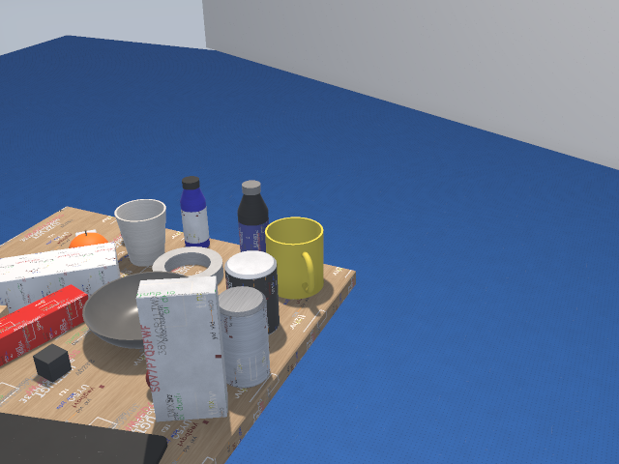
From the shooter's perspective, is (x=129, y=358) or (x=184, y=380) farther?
(x=129, y=358)

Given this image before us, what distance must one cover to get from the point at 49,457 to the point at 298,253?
44.3cm

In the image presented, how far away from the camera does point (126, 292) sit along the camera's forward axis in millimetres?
1065

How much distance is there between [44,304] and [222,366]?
34.3 cm

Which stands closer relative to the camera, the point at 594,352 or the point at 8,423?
the point at 8,423

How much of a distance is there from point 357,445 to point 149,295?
53.92 inches

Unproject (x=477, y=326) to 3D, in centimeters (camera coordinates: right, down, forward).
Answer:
(60.3, 33.9, 247.7)

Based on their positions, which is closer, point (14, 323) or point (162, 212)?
point (14, 323)

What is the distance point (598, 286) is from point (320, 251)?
196.5 centimetres

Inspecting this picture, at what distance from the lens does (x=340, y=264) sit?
9.407 feet

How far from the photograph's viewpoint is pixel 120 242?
126.0 cm

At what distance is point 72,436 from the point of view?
821 millimetres

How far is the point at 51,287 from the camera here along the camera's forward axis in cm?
105.6

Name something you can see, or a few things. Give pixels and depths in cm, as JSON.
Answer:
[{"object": "mug", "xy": [297, 256], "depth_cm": 105.1}, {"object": "box", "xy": [184, 347], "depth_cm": 80.4}, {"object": "cup", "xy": [142, 233], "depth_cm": 114.3}, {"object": "bottle", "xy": [193, 214], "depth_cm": 119.3}]

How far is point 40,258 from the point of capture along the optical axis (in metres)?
1.087

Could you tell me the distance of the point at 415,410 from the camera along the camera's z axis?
6.914ft

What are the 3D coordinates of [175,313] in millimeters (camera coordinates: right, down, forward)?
(-152, 93, 781)

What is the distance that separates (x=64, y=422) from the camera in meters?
0.840
